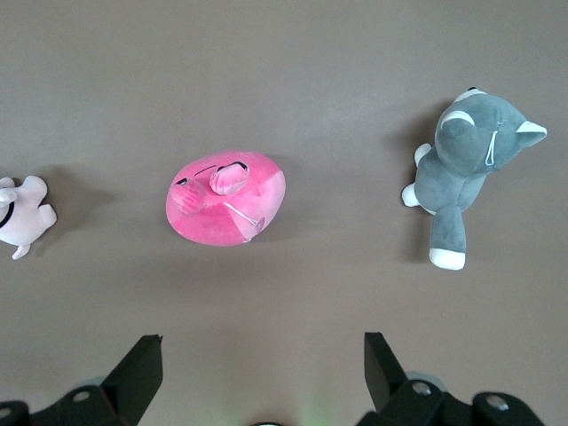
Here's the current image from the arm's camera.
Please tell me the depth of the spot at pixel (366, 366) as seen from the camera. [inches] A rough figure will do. 6 in or so.
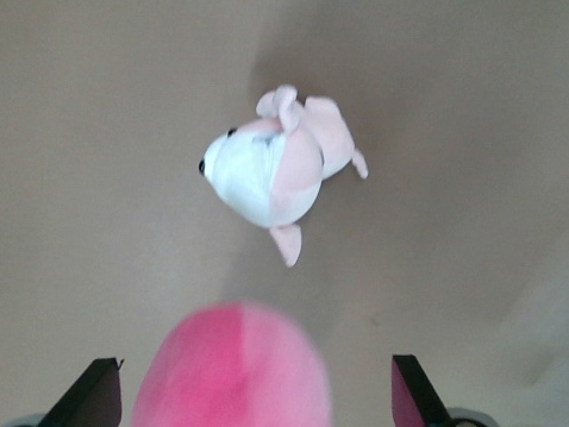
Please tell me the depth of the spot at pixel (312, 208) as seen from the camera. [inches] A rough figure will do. 24 in or so.
